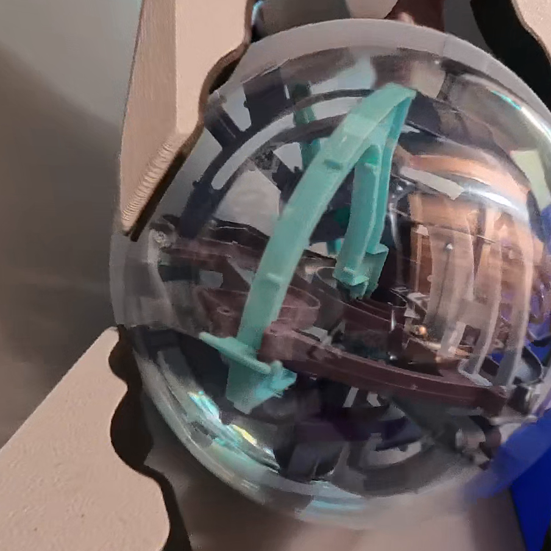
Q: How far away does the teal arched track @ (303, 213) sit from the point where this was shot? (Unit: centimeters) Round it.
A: 11 cm.
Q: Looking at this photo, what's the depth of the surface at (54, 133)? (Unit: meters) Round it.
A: 0.28 m.
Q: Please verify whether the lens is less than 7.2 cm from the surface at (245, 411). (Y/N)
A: N.
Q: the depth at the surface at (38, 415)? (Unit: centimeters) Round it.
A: 10 cm.
